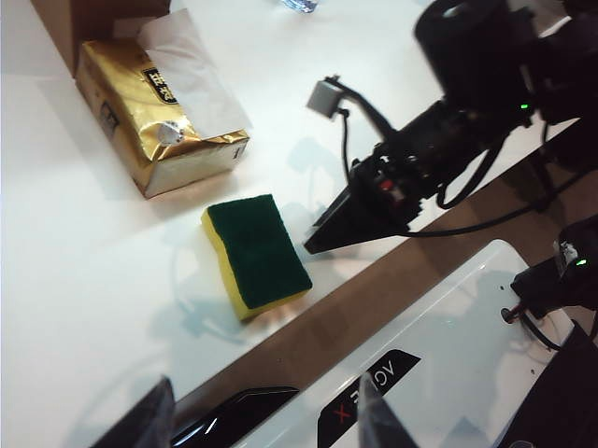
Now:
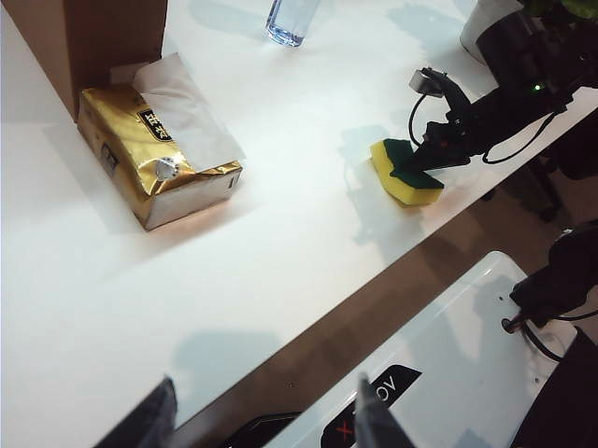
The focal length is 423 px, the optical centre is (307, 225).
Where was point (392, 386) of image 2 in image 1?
[391, 371]
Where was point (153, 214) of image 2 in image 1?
[154, 181]
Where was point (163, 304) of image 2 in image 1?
[162, 276]
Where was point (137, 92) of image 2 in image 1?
[142, 49]
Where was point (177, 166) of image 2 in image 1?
[181, 131]
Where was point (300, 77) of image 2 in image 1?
[311, 46]
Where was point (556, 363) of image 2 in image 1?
[553, 354]
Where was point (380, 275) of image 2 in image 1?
[383, 258]
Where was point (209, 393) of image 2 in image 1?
[206, 370]
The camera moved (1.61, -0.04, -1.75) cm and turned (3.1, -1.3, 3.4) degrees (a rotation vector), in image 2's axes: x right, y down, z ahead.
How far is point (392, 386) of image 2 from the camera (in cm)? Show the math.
Same point in image 1: (391, 371)
Lens distortion: small
Without the rotation = (391, 371) rotated by (-3.1, 1.3, -3.4) degrees = (412, 392)
Disparity in x = 412 - 392 = 20 px
Pixels from centre = 412 - 307 = 105 px
Depth = (focal length * move right - pixels from centre * move ahead) / disparity = (423 * 1.61 - 105 * (-1.75)) / 20 = (681.03 - (-183.75)) / 20 = 864.78 / 20 = 43.2 cm
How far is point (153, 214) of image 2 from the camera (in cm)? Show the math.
Same point in image 1: (154, 181)
Lens distortion: small
Without the rotation = (154, 181) rotated by (-3.1, 1.3, -3.4) degrees = (164, 213)
Disparity in x = 164 - 153 = 11 px
Pixels from centre = 164 - 307 = -143 px
Depth = (focal length * move right - pixels from centre * move ahead) / disparity = (423 * 1.61 - (-143) * (-1.75)) / 11 = (681.03 - 250.25) / 11 = 430.78 / 11 = 39.2 cm
